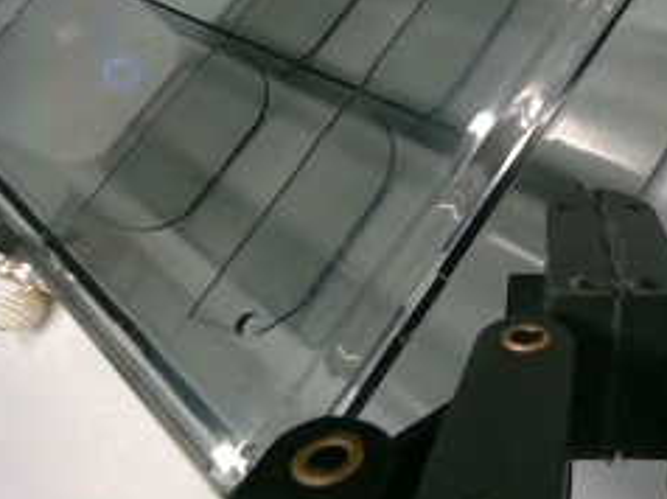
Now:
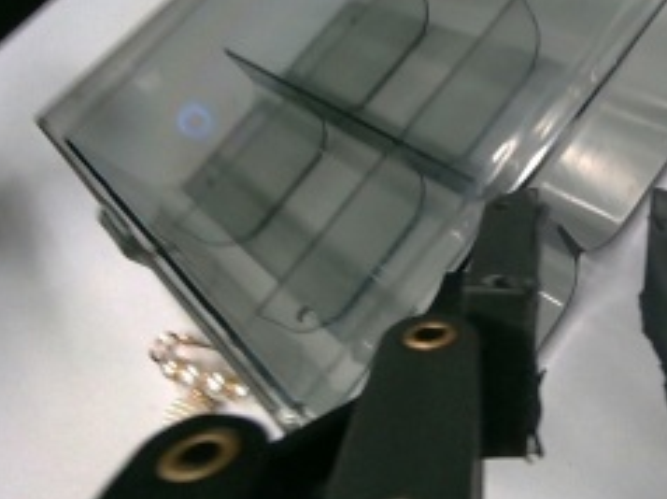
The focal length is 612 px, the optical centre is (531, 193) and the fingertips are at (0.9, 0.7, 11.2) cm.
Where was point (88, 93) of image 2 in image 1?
out of view
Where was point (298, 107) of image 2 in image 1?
[232, 61]
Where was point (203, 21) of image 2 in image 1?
out of view
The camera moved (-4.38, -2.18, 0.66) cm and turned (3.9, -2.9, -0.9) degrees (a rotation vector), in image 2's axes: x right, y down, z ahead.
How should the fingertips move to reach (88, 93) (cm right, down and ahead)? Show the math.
In image 1: out of view, so can't triangulate
Depth by eye ~ 21.6 cm
Right of the camera ~ -15.8 cm
Down from the camera ~ -3.5 cm
From the fingertips = (right, down, depth) - fingertips = (-15.8, -3.5, 21.6) - (0.9, 0.7, 11.2) = (-16.7, -4.2, 10.4) cm
Between the fingers? no
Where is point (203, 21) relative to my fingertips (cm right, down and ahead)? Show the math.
In image 1: out of view, so can't triangulate
Depth by eye ~ 23.1 cm
Right of the camera ~ -12.5 cm
Down from the camera ~ -6.6 cm
From the fingertips = (right, down, depth) - fingertips = (-12.5, -6.6, 23.1) - (0.9, 0.7, 11.2) = (-13.4, -7.3, 11.9) cm
Between the fingers? no
